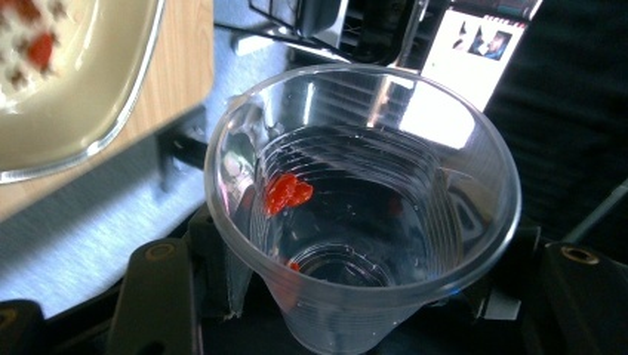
Query: In this picture, how far from the camera is the surface at column 116, row 58, in cm?
Result: 14.9
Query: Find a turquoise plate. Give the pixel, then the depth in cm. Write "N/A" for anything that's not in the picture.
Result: N/A
